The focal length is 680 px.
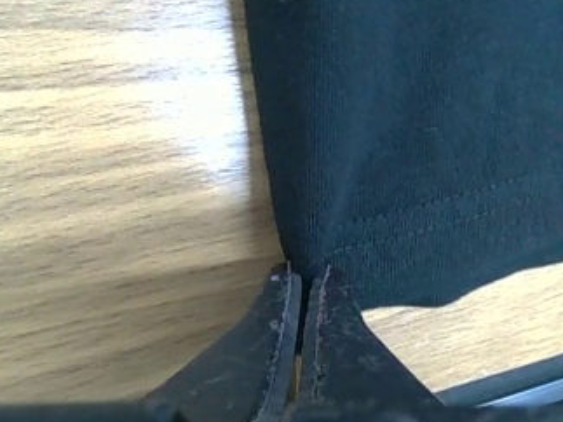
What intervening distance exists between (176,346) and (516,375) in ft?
0.336

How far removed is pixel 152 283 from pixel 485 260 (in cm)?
8.0

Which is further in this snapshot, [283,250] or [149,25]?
[283,250]

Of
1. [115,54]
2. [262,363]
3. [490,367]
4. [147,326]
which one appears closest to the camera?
[262,363]

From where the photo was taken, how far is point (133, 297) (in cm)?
14.1

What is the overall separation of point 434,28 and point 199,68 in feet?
0.165

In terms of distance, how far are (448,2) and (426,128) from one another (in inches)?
1.05

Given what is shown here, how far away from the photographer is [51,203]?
128 mm

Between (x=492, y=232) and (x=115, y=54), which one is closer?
(x=115, y=54)

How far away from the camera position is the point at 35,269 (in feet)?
0.431

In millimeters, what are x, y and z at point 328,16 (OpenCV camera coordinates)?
(9, -36, 127)

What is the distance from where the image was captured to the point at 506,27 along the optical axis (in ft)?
0.481

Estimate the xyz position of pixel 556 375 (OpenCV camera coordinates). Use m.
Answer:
(0.083, 0.050, 0.199)

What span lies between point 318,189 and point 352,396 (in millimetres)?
66

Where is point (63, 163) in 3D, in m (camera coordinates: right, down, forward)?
(-0.039, -0.009, 0.126)

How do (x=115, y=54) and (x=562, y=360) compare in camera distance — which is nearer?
(x=115, y=54)

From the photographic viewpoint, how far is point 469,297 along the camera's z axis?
0.572ft

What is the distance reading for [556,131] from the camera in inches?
6.29

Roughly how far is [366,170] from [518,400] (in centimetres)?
9.7

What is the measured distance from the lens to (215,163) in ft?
0.448

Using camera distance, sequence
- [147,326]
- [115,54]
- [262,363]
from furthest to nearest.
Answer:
1. [147,326]
2. [115,54]
3. [262,363]

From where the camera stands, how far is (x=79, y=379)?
0.142 m

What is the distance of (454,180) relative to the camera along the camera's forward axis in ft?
0.505
